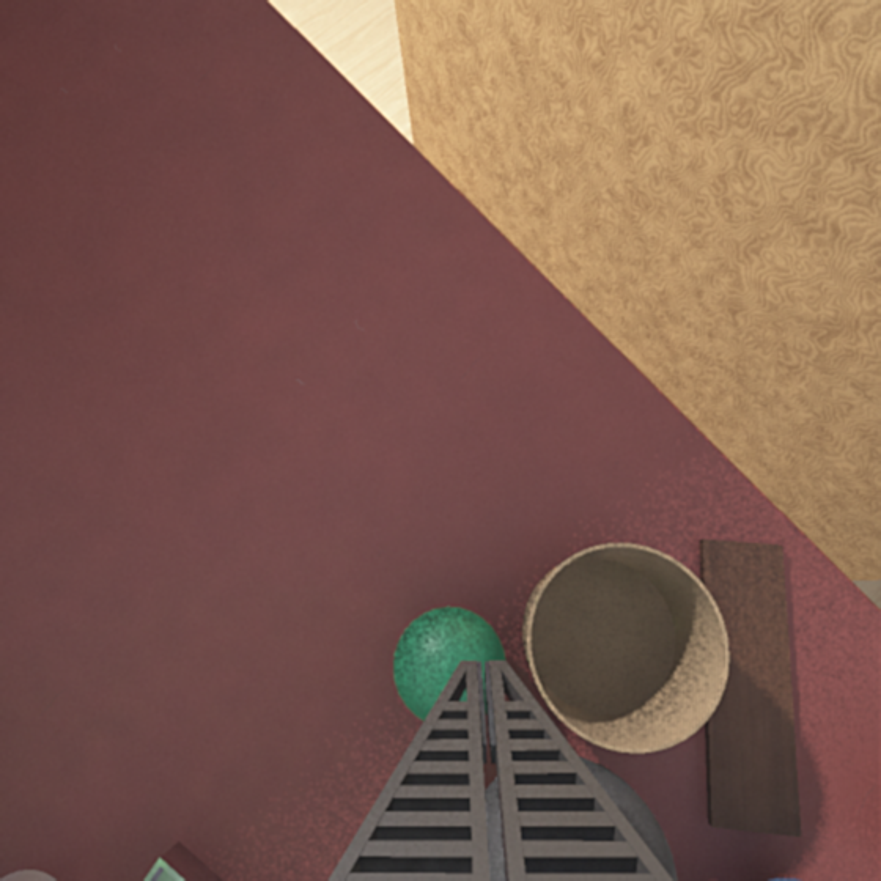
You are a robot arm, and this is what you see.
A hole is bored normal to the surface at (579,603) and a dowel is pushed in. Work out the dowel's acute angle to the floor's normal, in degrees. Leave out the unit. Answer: 0
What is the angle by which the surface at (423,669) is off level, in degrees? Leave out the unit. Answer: 24
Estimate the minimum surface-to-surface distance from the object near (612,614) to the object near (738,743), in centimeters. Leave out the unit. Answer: 1.0
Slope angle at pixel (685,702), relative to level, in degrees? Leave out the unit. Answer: 87
